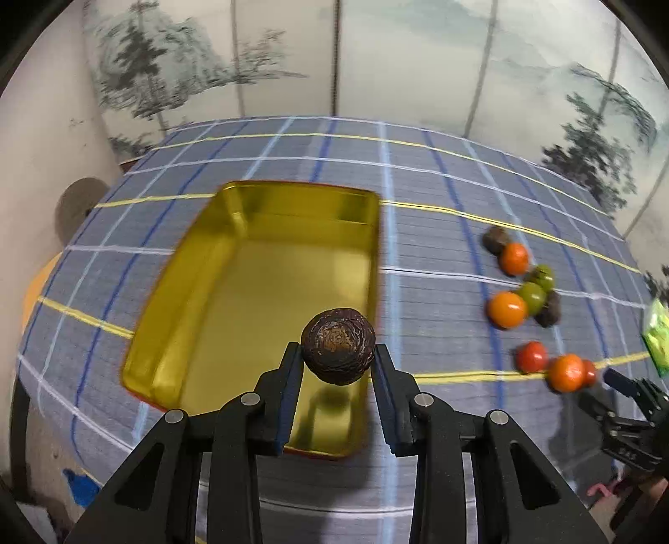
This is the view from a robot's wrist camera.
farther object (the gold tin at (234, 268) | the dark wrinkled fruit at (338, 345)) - the gold tin
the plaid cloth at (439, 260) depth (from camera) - 0.26 m
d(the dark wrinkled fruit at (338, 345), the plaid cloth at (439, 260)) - 0.20 m
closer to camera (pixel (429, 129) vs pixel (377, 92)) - pixel (429, 129)
